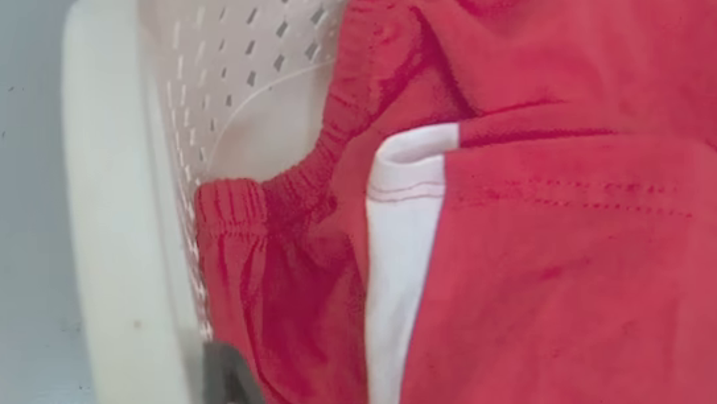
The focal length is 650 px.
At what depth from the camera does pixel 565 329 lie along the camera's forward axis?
160 mm

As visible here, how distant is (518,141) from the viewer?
167 millimetres

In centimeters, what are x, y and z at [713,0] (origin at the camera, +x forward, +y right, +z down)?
(20.2, 8.9, -5.0)

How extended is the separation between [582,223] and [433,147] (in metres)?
0.038

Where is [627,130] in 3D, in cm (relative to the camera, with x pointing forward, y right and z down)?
(18.1, 6.3, -1.6)

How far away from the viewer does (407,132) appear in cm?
16.8

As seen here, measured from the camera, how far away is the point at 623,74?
7.54 inches

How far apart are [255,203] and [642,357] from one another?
10.2 centimetres

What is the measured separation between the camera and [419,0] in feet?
0.619

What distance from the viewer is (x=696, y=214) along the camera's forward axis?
16.8 centimetres

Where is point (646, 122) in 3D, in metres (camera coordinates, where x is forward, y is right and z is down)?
(0.187, 0.069, -0.018)

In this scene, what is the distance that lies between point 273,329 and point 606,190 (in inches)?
3.46

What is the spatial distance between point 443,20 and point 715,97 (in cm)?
7.4

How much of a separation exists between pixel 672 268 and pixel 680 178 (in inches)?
0.80

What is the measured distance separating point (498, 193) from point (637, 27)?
64mm

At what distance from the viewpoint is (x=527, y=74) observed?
0.599 feet

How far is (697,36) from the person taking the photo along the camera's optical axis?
0.201 m

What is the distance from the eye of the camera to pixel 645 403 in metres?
0.161
